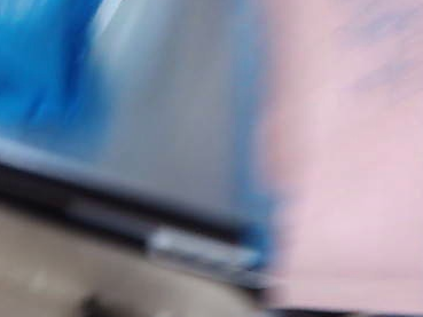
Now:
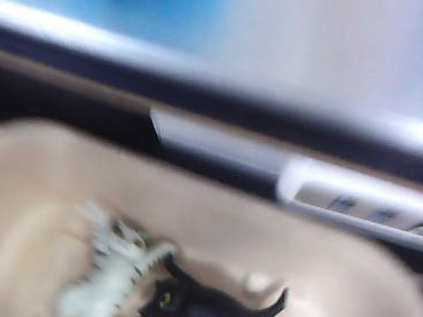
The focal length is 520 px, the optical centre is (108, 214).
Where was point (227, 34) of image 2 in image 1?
[99, 147]
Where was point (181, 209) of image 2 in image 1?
[92, 265]
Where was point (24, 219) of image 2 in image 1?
out of view
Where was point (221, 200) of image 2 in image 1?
[120, 257]
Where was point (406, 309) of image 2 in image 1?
out of view
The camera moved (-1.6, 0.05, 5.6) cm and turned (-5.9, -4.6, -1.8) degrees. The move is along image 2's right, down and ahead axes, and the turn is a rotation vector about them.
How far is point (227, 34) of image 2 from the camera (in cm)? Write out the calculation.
Same point in image 1: (99, 147)
Lens distortion: small
With the camera's turn undone = (99, 147) rotated by (5.9, 4.6, 1.8) degrees = (144, 92)
Disparity in x = 144 - 227 = -83 px
Pixels from centre = 144 - 108 = 36 px
Depth = (focal length · move right - pixels from centre · move ahead) / disparity = (520 · (-1.6) - 36 · 5.6) / (-83) = (-832 - 201.6) / (-83) = -1033.6 / (-83) = 12.5 cm
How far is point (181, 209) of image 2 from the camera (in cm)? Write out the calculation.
Same point in image 1: (92, 265)
Lens distortion: small
With the camera's turn undone = (92, 265) rotated by (5.9, 4.6, 1.8) degrees = (133, 211)
Disparity in x = 133 - 181 = -48 px
Pixels from centre = 133 - 108 = 25 px
Depth = (focal length · move right - pixels from centre · move ahead) / disparity = (520 · (-1.6) - 25 · 5.6) / (-48) = (-832 - 140) / (-48) = -972 / (-48) = 20.2 cm
